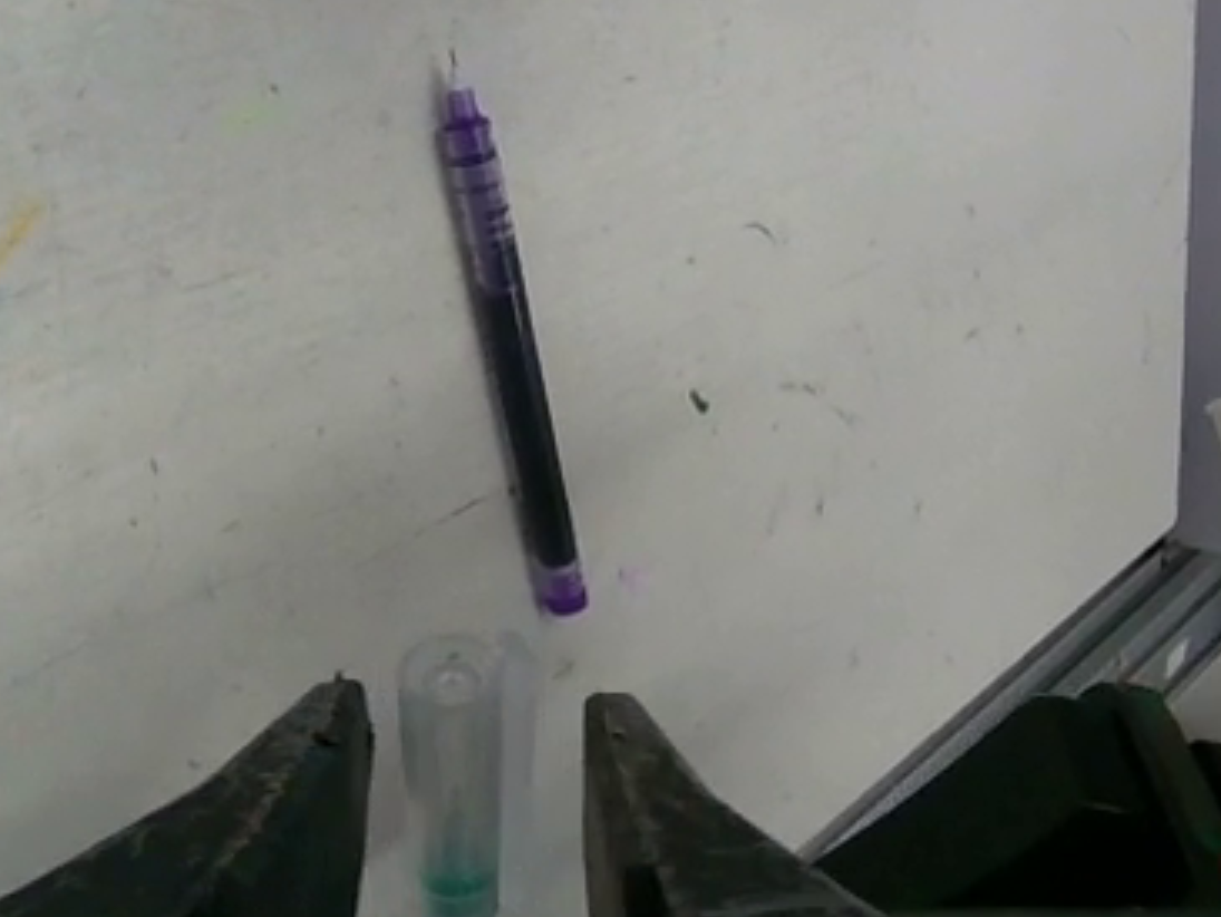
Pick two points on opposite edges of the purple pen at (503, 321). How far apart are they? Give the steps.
Physical size ≈ 11.7 cm
Endpoints: (451, 75), (566, 612)
Size in pixels = sqrt((566 - 451)^2 + (612 - 75)^2) = 549 px
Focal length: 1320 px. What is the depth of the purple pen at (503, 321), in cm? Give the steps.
Depth = focal length * physical size / size in pixels = 1320 * 11.7 / 549 = 28.1 cm
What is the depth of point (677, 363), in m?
0.316
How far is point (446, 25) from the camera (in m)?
0.252
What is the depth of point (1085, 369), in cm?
45.6
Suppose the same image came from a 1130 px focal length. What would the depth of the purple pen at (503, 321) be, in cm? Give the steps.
Depth = focal length * physical size / size in pixels = 1130 * 11.7 / 549 = 24.1 cm
